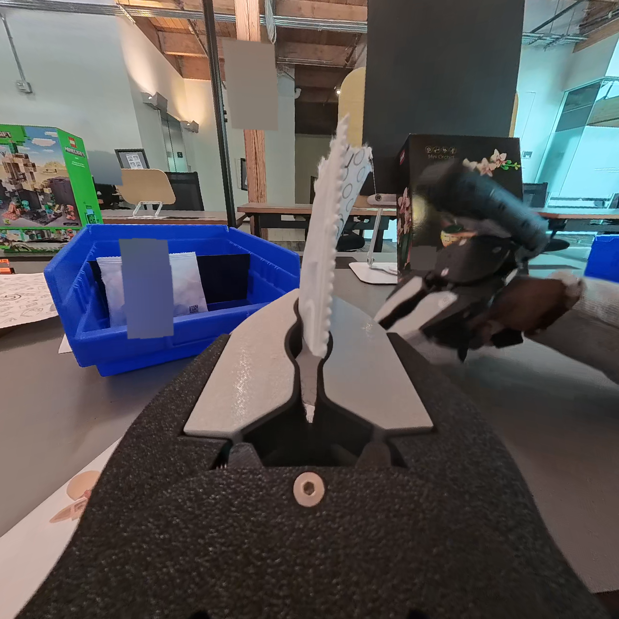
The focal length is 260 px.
camera-to-surface at (90, 459) distance	0.171m
foreground pick, the surface at (216, 399) vs the surface at (113, 110)	the surface at (216, 399)
the surface at (293, 373) camera depth	0.079m
measured depth of the surface at (562, 362)	0.291m
the surface at (562, 362) to the surface at (113, 110) straight line	5.536m
range to the surface at (328, 271)	0.076m
